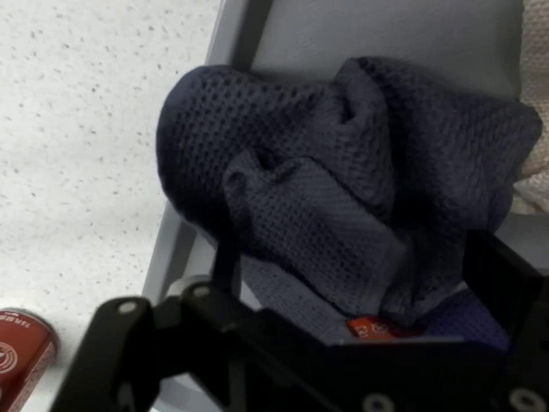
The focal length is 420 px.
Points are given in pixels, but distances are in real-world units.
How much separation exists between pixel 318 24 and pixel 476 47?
0.245 feet

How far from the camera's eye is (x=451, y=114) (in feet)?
0.571

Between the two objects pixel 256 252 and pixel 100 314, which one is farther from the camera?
pixel 256 252

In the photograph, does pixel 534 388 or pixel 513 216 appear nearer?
pixel 534 388

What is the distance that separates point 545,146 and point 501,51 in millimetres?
51

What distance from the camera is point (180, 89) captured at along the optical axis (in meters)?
0.181

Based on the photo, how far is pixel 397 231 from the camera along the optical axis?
0.184 m

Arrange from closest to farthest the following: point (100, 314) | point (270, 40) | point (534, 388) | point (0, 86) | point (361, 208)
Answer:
point (534, 388)
point (100, 314)
point (361, 208)
point (270, 40)
point (0, 86)

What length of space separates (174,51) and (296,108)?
0.253 feet

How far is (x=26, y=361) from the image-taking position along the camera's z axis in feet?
0.906

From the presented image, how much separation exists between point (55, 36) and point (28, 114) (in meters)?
0.047

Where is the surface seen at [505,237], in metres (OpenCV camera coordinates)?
(0.134, 0.018, 0.243)

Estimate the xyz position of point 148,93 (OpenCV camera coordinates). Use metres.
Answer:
(-0.066, -0.059, 0.218)

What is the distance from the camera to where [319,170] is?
178 mm

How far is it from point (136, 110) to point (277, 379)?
7.07 inches

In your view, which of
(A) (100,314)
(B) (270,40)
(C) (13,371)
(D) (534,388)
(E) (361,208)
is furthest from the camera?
(C) (13,371)

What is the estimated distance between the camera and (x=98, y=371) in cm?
8.4

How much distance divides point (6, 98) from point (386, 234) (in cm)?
20.9

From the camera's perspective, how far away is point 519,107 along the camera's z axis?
18.9 cm

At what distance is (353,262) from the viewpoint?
0.182m

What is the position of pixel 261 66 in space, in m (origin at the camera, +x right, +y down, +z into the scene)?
(-0.006, -0.069, 0.205)

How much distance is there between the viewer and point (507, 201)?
0.657 feet

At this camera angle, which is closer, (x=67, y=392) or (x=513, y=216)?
(x=67, y=392)
